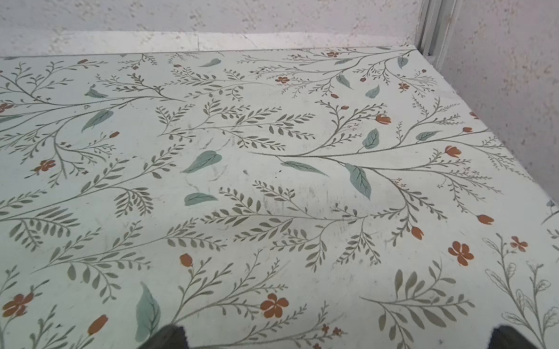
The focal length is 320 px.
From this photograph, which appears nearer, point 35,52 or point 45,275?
point 45,275

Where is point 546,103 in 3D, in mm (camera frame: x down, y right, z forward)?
(-68, 271, 274)

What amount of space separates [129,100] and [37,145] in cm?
8.1

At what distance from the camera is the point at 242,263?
0.689 feet

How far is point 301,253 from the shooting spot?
0.689 feet

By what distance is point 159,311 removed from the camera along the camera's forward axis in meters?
0.194

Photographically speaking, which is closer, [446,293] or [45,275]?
[446,293]

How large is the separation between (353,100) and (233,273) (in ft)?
0.699

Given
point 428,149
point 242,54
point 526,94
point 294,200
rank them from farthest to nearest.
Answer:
point 242,54, point 526,94, point 428,149, point 294,200

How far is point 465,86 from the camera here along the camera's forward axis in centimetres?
39.8

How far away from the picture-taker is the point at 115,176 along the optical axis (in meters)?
0.272

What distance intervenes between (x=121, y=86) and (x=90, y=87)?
2.9cm

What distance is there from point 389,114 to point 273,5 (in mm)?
236

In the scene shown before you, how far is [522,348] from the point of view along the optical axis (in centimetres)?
7.1

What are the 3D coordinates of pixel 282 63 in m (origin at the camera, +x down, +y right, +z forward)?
(-0.130, 0.006, 0.396)

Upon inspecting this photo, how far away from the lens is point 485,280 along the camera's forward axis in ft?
0.600

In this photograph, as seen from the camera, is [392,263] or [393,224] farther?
[393,224]

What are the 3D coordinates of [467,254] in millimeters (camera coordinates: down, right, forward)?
(52, 128, 197)

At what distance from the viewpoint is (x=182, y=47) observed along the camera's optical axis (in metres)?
0.441

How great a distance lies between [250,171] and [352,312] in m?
0.132

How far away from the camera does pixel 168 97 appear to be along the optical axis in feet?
1.142

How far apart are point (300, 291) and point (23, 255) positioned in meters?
0.171

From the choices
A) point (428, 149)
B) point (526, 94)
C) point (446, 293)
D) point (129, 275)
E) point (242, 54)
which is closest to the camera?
point (446, 293)
